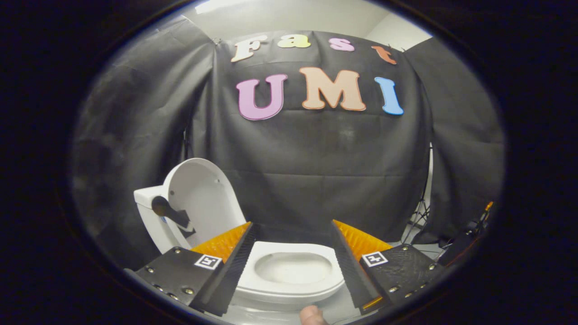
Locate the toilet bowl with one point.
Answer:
(292, 269)

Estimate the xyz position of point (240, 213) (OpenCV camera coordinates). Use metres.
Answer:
(-0.221, 0.216, 0.562)

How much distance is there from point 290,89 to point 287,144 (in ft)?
1.23

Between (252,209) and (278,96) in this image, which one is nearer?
(278,96)

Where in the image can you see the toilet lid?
(201, 198)

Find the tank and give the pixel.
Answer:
(145, 198)

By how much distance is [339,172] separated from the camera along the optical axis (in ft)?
2.56

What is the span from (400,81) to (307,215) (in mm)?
1250

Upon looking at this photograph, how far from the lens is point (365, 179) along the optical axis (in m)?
0.76

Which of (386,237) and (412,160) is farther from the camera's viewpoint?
(386,237)

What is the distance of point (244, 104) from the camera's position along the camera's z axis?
0.80 metres

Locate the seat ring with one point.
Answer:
[253,279]

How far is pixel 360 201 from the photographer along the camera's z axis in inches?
30.25

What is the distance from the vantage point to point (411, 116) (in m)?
0.68

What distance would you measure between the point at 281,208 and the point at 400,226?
33.90 inches

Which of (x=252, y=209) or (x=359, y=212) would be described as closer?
(x=359, y=212)

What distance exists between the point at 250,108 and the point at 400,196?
1116mm

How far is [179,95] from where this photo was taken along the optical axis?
556mm

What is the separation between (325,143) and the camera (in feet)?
2.55

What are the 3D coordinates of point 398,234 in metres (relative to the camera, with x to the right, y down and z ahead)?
(0.776, 0.559, 0.780)

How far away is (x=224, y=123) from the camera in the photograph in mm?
820
